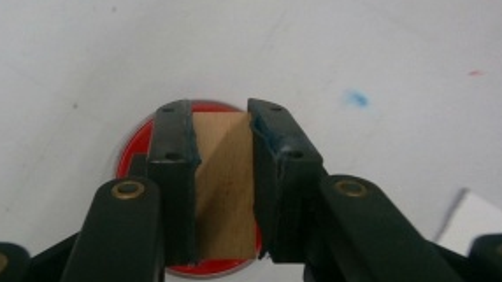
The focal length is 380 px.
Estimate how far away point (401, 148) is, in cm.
18.3
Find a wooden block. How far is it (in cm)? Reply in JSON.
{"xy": [225, 219], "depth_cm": 9.2}
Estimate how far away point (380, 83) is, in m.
0.187
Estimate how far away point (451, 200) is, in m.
0.180
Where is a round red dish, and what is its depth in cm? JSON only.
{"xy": [137, 144], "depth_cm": 17.1}
